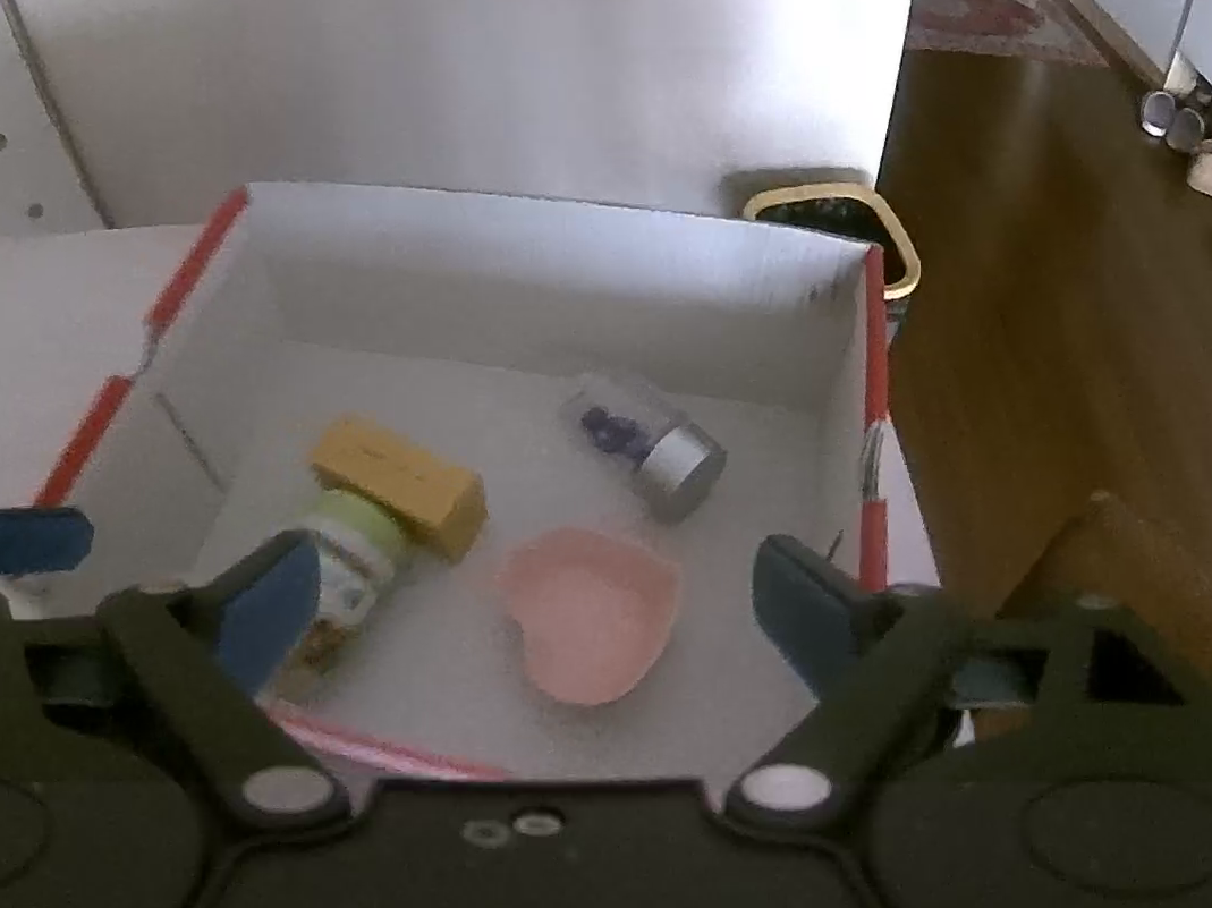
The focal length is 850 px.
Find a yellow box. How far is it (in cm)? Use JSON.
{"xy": [400, 483], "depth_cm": 33.7}
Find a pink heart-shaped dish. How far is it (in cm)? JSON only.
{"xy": [587, 613], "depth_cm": 30.8}
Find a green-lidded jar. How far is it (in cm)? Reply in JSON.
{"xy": [357, 552], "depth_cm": 30.7}
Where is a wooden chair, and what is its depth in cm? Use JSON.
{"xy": [1160, 596], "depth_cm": 29.0}
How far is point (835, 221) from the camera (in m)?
1.203
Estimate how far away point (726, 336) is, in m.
0.360
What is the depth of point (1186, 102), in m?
1.707
